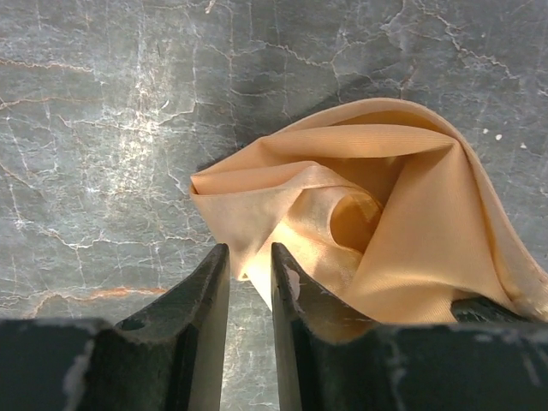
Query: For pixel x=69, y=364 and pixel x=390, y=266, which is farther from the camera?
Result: pixel x=390, y=266
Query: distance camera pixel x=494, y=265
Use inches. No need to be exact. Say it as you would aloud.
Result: four inches
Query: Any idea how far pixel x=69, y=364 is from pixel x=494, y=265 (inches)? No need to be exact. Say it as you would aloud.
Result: five inches
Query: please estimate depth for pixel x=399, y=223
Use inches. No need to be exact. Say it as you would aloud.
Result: six inches
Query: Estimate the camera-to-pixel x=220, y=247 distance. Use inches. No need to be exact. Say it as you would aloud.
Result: five inches
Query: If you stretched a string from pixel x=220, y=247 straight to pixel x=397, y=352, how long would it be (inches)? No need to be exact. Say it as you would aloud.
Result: four inches
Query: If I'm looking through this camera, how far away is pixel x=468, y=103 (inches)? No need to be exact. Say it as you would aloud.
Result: six inches
